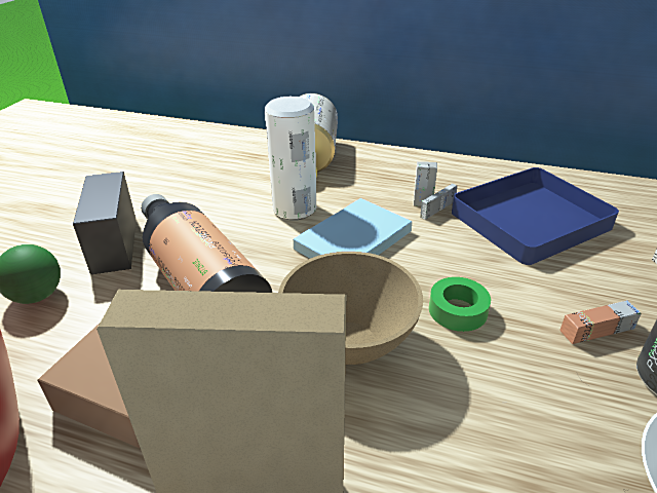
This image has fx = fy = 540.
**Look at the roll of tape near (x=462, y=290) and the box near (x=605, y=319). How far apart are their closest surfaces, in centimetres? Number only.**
6.3

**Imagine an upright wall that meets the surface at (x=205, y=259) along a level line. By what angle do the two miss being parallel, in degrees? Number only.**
77

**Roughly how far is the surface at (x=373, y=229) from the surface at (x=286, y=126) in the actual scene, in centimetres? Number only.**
14.4

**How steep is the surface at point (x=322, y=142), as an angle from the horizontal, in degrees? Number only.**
89

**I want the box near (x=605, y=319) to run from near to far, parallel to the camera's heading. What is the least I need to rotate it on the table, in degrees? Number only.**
74

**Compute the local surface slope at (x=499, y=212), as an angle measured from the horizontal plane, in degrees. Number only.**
0

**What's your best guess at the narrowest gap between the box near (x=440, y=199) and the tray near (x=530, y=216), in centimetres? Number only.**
0.9

